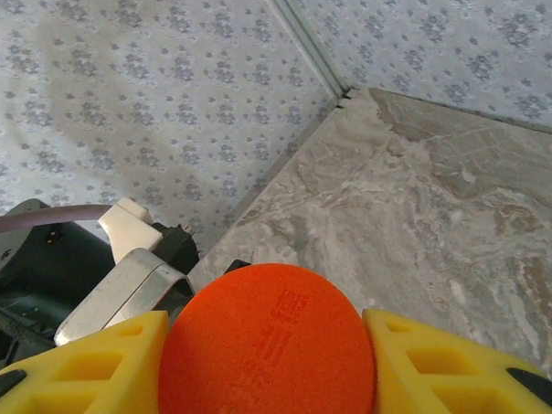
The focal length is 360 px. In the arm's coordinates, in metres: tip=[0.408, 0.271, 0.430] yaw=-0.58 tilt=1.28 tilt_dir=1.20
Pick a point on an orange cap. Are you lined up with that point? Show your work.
Orange cap: at (270, 340)
Spot straight below the gripper: (264, 330)
Offset right in the image ≈ 0.007 m
Offset up in the image ≈ -0.007 m
Image right, in the arm's axes = (cos(yaw), sin(yaw)) = (cos(-0.58), sin(-0.58)) = (0.836, -0.548)
Image up, in the arm's axes = (-sin(yaw), cos(yaw)) = (0.548, 0.836)
Move = offset right × image right + offset up × image up = 0.007 × (0.836, -0.548) + (-0.007) × (0.548, 0.836) = (0.002, -0.010) m
Target = tip + move = (0.408, 0.271) + (0.002, -0.010) = (0.410, 0.261) m
Length of the move = √(0.002² + (-0.010)²) = 0.010 m
Lined up (within 0.02 m)? 0.010 < 0.02, so yes
